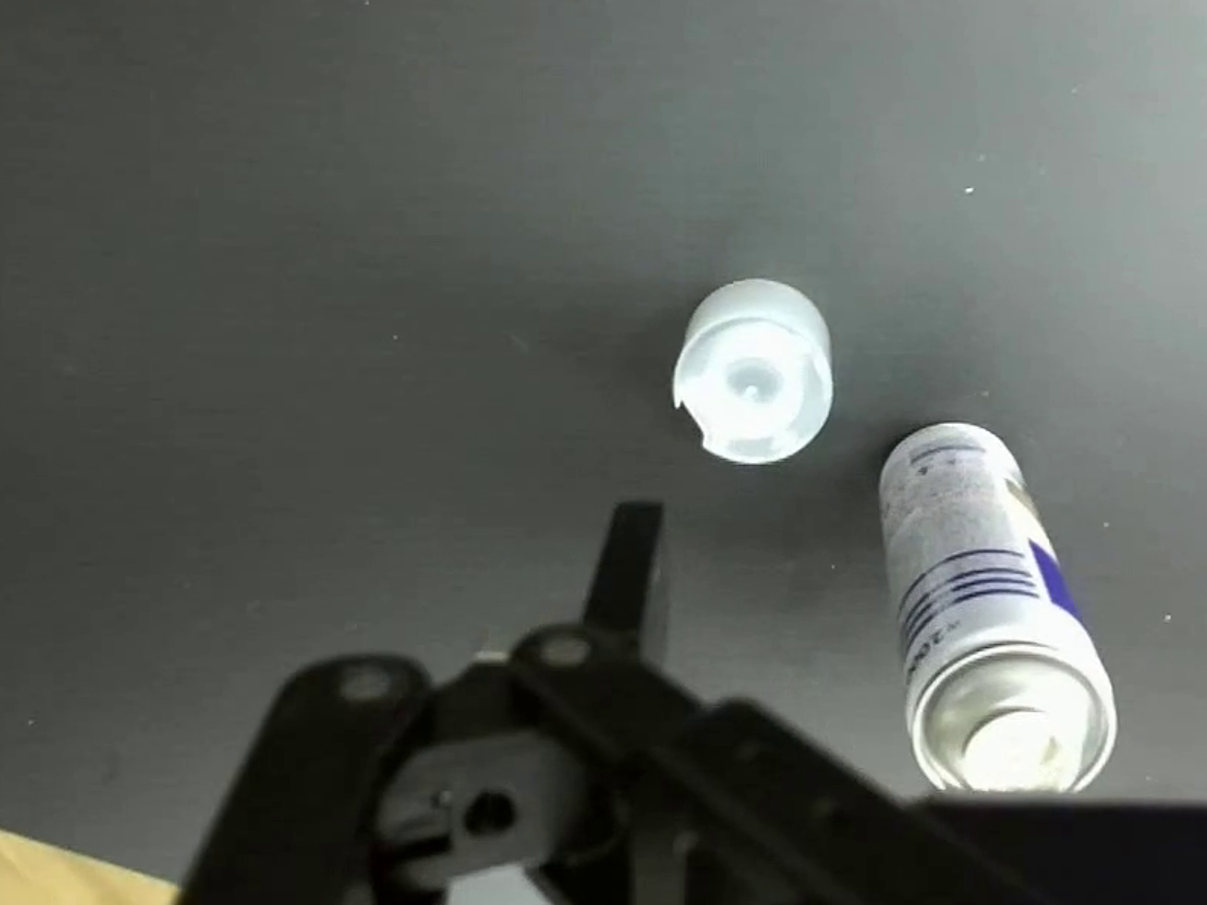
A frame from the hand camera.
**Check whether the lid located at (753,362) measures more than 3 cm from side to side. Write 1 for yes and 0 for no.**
1

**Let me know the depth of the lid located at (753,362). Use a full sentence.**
The distance from the camera to the lid located at (753,362) is 41.1 cm.

